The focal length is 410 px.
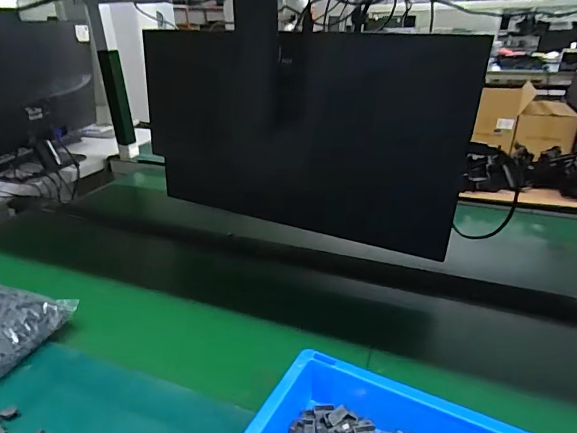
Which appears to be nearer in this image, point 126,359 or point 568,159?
point 126,359

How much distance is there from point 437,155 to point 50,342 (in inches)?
22.59

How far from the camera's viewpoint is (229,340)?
0.66 metres

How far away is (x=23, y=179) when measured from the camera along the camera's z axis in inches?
40.01

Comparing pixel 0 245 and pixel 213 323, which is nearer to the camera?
pixel 213 323

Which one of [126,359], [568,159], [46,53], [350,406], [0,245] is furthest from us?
[46,53]

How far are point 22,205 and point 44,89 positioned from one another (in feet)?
1.19

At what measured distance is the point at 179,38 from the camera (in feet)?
2.26

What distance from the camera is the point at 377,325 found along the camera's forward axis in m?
0.83

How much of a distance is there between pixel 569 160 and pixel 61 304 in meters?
1.01

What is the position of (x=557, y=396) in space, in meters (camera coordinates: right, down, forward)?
(0.568, 0.383, 0.904)

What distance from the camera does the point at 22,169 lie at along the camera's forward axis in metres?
1.06

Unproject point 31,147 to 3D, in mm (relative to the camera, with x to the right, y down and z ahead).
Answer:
(-694, -185, 1070)

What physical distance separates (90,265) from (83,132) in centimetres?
67.5

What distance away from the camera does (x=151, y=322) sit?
671 millimetres

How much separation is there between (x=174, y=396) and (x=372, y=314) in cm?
49.4

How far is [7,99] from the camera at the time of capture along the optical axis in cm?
98.8

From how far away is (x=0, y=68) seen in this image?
3.124 ft

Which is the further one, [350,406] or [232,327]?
[232,327]

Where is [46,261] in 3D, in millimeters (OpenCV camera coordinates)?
(-495, 93, 811)

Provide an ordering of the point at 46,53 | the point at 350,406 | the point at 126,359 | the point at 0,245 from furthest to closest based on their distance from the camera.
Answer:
1. the point at 46,53
2. the point at 0,245
3. the point at 126,359
4. the point at 350,406

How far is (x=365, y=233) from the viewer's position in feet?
2.23

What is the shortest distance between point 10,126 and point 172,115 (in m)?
0.56
